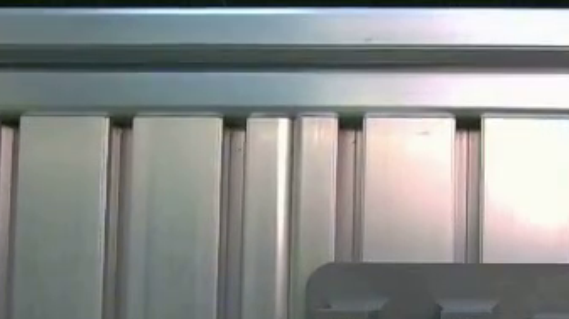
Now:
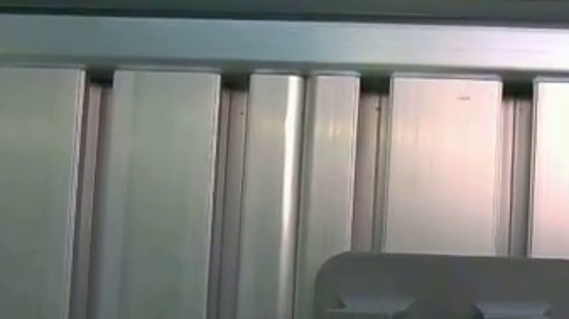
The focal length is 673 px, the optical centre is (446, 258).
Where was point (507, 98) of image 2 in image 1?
[461, 131]
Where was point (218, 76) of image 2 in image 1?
[220, 120]
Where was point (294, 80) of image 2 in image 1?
[283, 121]
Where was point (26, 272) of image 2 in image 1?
[65, 287]
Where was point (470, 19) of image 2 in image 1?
[426, 68]
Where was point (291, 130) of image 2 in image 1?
[282, 163]
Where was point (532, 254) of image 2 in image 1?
[484, 260]
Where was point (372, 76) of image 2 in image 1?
[348, 116]
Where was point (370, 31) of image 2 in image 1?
[345, 79]
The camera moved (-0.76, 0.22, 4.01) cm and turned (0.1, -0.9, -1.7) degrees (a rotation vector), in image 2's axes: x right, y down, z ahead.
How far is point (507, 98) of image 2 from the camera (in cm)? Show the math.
Same point in image 1: (461, 131)
Lens distortion: small
With the camera's turn undone = (461, 131) rotated by (-0.1, 0.9, 1.7) degrees = (475, 133)
Disparity in y = 133 - 98 = 35 px
Pixels from centre = 133 - 258 = -125 px
Depth = (focal length * move down - pixels from centre * move ahead) / disparity = (673 * 0.22 - (-125) * 4.01) / 35 = (148.06 - (-501.25)) / 35 = 649.31 / 35 = 18.6 cm
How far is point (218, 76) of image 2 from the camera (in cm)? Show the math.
Same point in image 1: (220, 120)
Lens distortion: small
With the camera's turn undone = (220, 120) rotated by (-0.1, 0.9, 1.7) degrees = (236, 115)
Disparity in y = 115 - 76 = 39 px
Pixels from centre = 115 - 258 = -143 px
Depth = (focal length * move down - pixels from centre * move ahead) / disparity = (673 * 0.22 - (-143) * 4.01) / 39 = (148.06 - (-573.43)) / 39 = 721.49 / 39 = 18.5 cm
